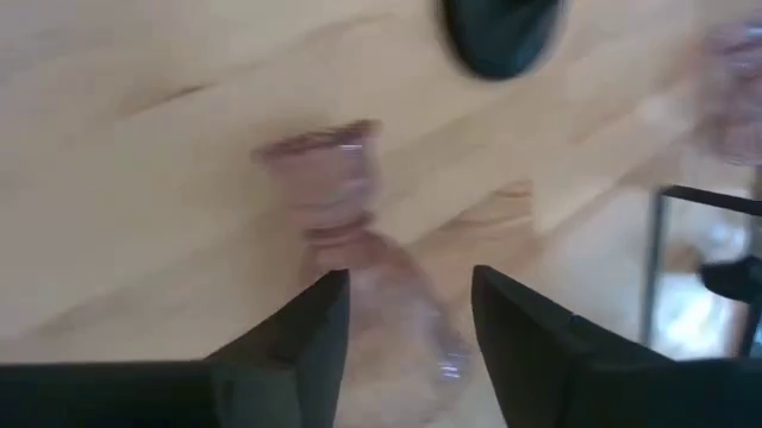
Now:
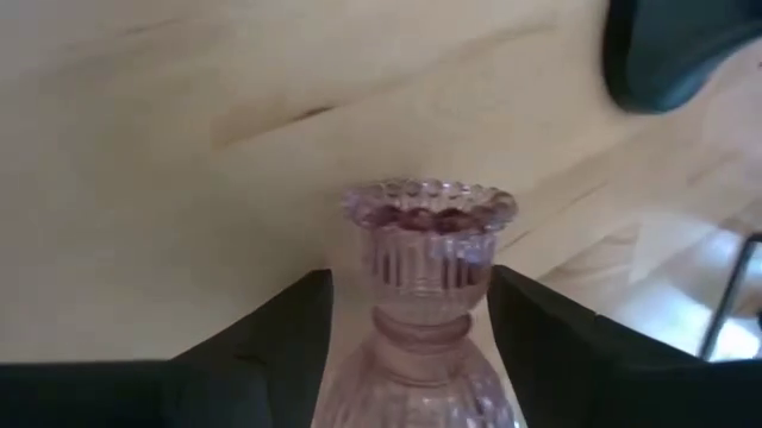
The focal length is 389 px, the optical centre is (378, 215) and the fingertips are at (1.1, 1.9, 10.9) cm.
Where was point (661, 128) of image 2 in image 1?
[524, 91]
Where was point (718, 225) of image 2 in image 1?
[618, 180]
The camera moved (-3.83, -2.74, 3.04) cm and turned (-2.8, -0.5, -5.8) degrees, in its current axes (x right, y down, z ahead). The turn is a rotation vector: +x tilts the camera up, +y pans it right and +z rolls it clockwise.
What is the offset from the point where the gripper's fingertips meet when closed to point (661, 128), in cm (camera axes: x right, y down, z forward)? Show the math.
In image 1: (524, 91)
Lens distortion: small
Corrected for the turn = (524, 91) rotated by (2.8, 0.5, 5.8) degrees = (543, 85)
Parallax in x = 543 - 661 = -118 px
Pixels from centre = 543 - 378 = 165 px
Depth = (focal length * move right - pixels from centre * move ahead) / parallax = (389 * (-3.83) - 165 * 3.04) / (-118) = (-1489.87 - 501.6) / (-118) = -1991.47 / (-118) = 16.9 cm
Right of the camera: about 12.5 cm
Down from the camera: about -3.8 cm
Offset = (right, down, depth) - fingertips = (12.5, -3.8, 16.9) - (1.1, 1.9, 10.9) = (11.4, -5.7, 6.0) cm
Would the fingertips close on that exact spot? no
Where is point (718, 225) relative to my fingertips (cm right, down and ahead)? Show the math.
In image 1: (618, 180)
Lens distortion: small
Corrected for the turn = (618, 180) rotated by (2.8, 0.5, 5.8) degrees = (627, 185)
Parallax in x = 627 - 718 = -91 px
Pixels from centre = 627 - 378 = 249 px
Depth = (focal length * move right - pixels from centre * move ahead) / parallax = (389 * (-3.83) - 249 * 3.04) / (-91) = (-1489.87 - 756.96) / (-91) = -2246.83 / (-91) = 24.7 cm
Right of the camera: about 21.9 cm
Down from the camera: about 0.7 cm
Offset = (right, down, depth) - fingertips = (21.9, 0.7, 24.7) - (1.1, 1.9, 10.9) = (20.8, -1.2, 13.8) cm
Would the fingertips close on that exact spot? no
